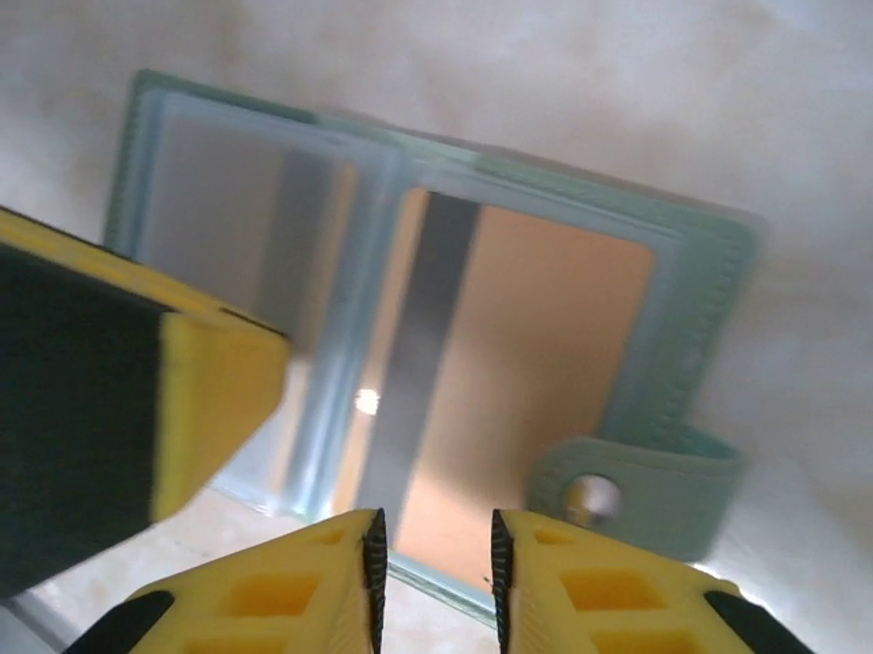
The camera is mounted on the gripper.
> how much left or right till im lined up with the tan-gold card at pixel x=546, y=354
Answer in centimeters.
right: 2.4 centimeters
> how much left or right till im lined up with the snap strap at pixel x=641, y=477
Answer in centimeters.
right: 4.2 centimeters
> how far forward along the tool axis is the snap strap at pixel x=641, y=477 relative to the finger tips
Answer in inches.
0.7 inches
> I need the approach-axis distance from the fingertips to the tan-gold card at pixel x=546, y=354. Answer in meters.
0.036 meters
